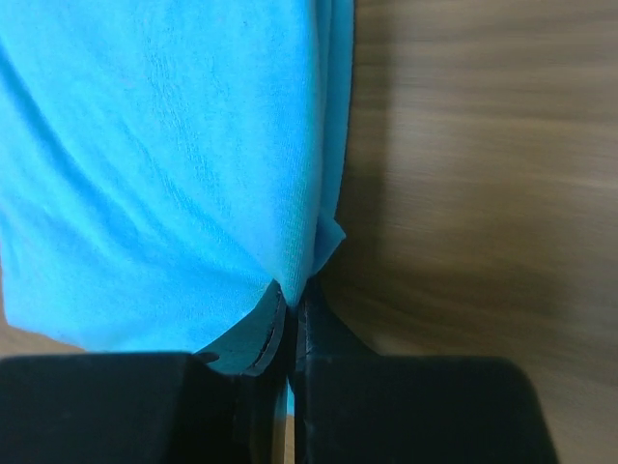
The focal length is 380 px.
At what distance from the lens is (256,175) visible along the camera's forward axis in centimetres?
13.4

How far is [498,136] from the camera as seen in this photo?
0.11 m

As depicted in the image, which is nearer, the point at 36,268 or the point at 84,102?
the point at 84,102

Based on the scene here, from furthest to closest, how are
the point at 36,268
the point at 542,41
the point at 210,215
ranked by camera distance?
the point at 36,268 > the point at 210,215 > the point at 542,41

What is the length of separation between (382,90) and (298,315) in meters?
0.07

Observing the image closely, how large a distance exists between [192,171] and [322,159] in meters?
0.06

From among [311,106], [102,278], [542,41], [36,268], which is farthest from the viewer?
[36,268]

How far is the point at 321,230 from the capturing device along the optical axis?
131 mm

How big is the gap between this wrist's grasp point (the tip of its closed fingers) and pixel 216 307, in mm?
38

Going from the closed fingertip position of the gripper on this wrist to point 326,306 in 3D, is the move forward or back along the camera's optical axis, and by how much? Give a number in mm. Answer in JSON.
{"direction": "back", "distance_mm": 41}

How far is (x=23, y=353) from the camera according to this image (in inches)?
10.90

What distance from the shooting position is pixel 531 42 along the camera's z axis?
0.318 ft

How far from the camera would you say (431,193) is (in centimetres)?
11.9

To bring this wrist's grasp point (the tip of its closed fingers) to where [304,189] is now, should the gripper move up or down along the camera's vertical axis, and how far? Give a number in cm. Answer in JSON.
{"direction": "up", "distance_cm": 3.4}

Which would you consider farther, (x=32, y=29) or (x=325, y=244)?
(x=32, y=29)

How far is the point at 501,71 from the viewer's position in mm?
102

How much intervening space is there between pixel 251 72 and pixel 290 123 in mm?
22

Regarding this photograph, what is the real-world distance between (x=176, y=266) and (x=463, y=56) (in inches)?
5.29

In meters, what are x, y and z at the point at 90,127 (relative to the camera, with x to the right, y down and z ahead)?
(-0.100, -0.049, 0.171)

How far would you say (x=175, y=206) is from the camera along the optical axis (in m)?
0.16

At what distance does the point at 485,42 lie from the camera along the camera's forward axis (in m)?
0.10

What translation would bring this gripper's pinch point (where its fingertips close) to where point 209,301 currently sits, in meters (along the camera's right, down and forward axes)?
(-0.038, 0.009, 0.013)

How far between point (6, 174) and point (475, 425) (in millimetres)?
261

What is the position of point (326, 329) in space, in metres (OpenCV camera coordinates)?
(0.004, 0.023, 0.092)

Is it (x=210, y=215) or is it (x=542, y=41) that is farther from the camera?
(x=210, y=215)

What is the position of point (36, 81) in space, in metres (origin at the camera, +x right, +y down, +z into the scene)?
(-0.130, -0.072, 0.178)

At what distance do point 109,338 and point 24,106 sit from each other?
12.6 centimetres
